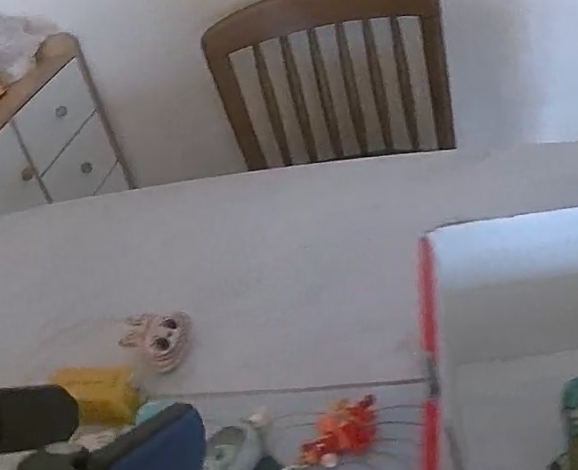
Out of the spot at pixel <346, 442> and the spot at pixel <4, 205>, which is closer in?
the spot at pixel <346, 442>
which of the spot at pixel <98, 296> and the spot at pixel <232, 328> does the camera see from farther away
the spot at pixel <98, 296>
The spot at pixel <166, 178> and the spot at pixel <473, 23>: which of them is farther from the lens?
the spot at pixel <166, 178>
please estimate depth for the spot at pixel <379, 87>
~1.263 meters
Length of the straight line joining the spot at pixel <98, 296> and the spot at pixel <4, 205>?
~0.597 meters
